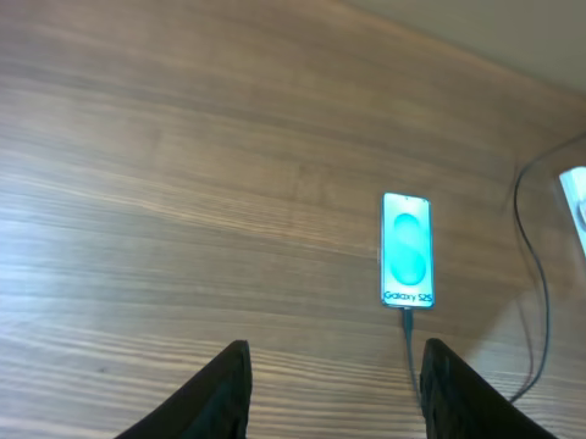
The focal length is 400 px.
the phone at (407, 237) measured length = 14.5 centimetres
